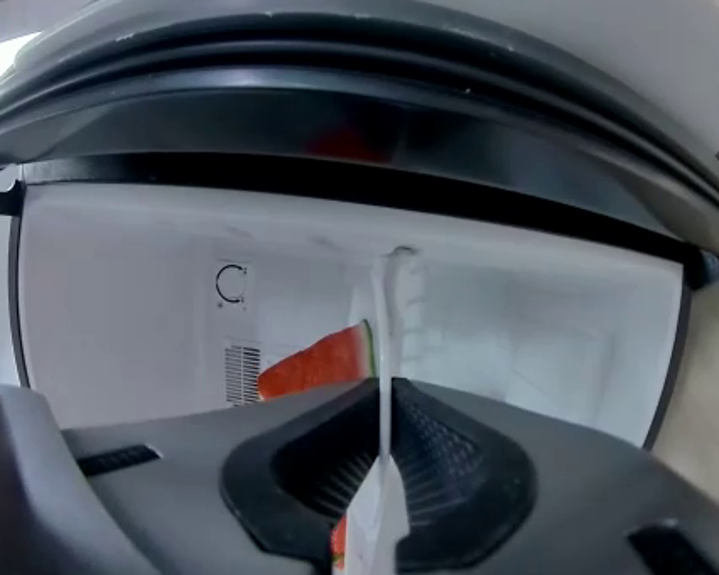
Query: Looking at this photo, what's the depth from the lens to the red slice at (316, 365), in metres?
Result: 0.142 m.
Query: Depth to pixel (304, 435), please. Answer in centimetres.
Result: 7.0 cm.
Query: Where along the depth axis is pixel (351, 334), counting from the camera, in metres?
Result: 0.139 m.
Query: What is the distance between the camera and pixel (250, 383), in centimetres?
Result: 31.5 cm.
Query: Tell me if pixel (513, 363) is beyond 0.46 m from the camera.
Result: No.
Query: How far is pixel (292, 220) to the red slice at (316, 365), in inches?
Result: 3.4 in.
